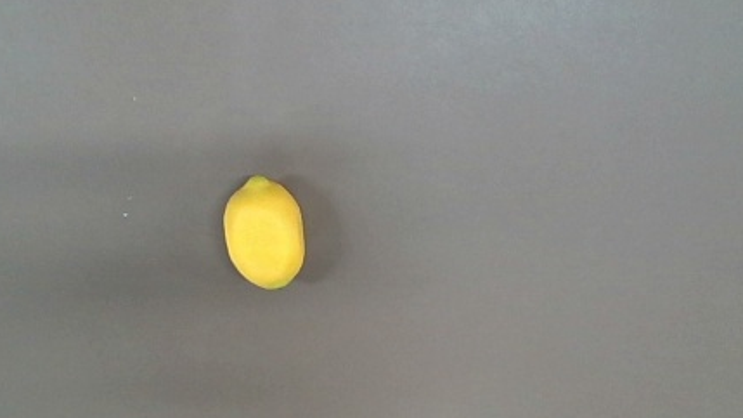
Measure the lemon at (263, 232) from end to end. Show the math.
Actual size ≈ 9.1 cm
Endpoints: (257, 175), (270, 289)
Apparent size = √((270 - 257)² + (289 - 175)²) = 115 px
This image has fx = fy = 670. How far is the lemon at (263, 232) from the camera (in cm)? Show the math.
Distance = focal length · actual size / apparent size = 670 · 9.1 / 115 = 53.0 cm
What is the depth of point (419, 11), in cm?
53.0
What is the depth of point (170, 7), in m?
0.531
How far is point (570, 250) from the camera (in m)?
0.571
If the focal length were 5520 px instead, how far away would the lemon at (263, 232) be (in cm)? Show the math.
Distance = focal length · actual size / apparent size = 5520 · 9.1 / 115 = 436.8 cm
